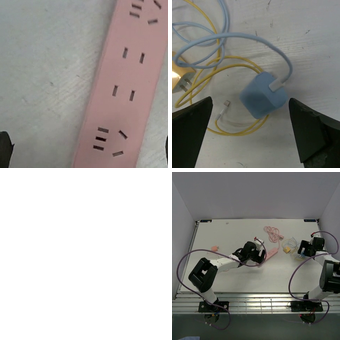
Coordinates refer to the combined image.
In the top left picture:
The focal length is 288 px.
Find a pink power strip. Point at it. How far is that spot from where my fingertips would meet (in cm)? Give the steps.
Where the fingertips would meet: pixel (87, 140), depth ~ 14.9 cm
Pink power strip: pixel (136, 54), depth ~ 20.6 cm
Ahead = object depth - fingertip depth = 20.6 - 14.9 = 5.7 cm
Right of the fingertips ~ 3.3 cm
Down from the fingertips ~ -5.5 cm
Straight-line distance = sqrt(ahead**2 + right**2 + down**2) = sqrt(5.7**2 + 3.3**2 + (-5.5)**2) = 8.6 cm
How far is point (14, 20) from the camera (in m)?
0.22
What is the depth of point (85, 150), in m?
0.20
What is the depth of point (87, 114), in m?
0.20
